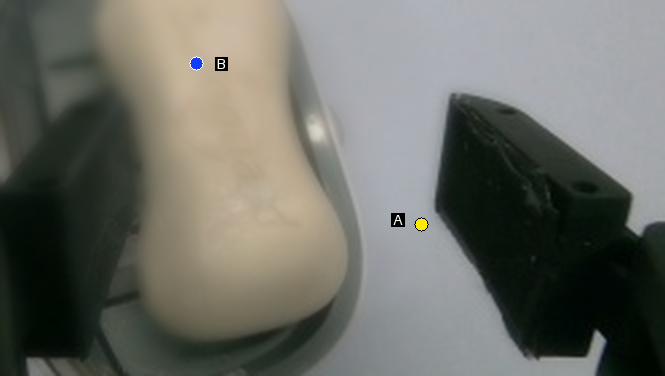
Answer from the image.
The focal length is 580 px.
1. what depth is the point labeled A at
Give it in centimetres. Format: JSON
{"estimate_cm": 20.1}
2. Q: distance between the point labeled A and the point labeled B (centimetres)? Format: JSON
{"estimate_cm": 9.9}
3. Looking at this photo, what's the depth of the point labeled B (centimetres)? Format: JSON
{"estimate_cm": 13.7}
